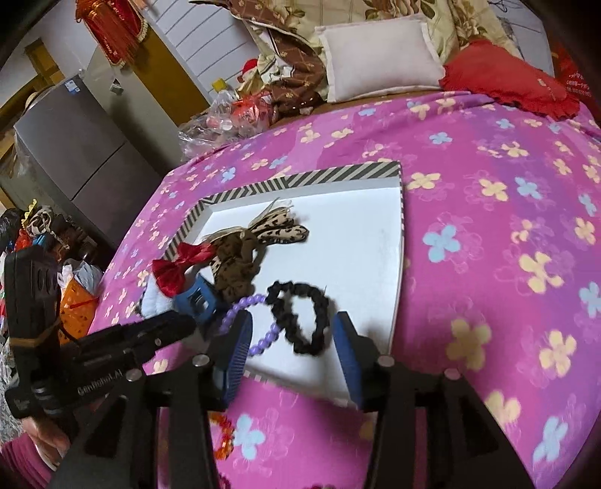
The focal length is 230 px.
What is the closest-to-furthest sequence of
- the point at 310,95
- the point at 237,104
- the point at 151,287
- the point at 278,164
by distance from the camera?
the point at 151,287, the point at 278,164, the point at 310,95, the point at 237,104

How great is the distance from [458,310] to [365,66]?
73.9 centimetres

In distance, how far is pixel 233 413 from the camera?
16.8 cm

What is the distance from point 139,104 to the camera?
43.58 inches

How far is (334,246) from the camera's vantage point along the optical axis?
9.00 inches

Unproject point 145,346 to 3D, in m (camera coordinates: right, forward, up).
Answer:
(-0.098, 0.126, -0.061)

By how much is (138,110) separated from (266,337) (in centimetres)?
185.6

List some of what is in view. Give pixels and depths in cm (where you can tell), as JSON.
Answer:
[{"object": "grey fridge", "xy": [75, 151]}, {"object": "striped-rim tray", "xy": [301, 179], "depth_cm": 27.8}, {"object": "black scrunchie", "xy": [301, 289], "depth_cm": 20.0}, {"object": "orange bead bracelet", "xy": [224, 436]}, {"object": "purple bead bracelet", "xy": [263, 342]}]

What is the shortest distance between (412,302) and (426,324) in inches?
0.87

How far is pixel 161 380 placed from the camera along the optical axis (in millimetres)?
68

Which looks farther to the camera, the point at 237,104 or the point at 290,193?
the point at 237,104

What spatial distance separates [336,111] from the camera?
0.473 metres

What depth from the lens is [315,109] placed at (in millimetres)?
663

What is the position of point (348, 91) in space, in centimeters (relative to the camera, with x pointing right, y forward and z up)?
(18.6, 57.4, 52.4)

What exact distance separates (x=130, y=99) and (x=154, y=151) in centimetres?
50.8

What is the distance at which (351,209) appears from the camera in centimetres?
24.7

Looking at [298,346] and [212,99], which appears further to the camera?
[212,99]

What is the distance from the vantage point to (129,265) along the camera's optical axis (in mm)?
510
